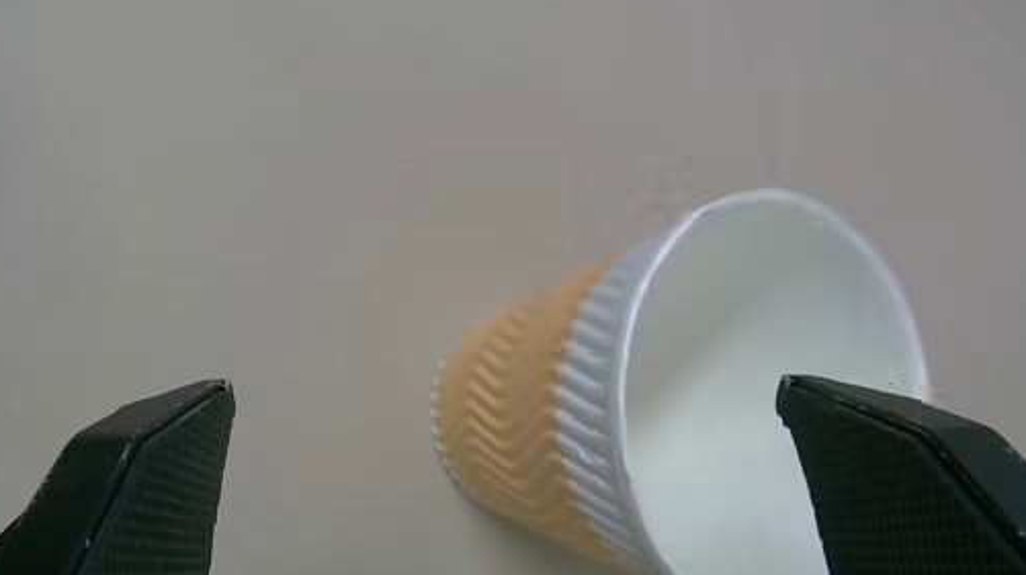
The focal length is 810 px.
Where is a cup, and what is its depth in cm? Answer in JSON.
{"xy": [605, 412], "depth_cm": 13.6}
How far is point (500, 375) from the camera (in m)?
0.18
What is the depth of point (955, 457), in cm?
7.1
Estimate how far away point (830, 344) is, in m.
0.17
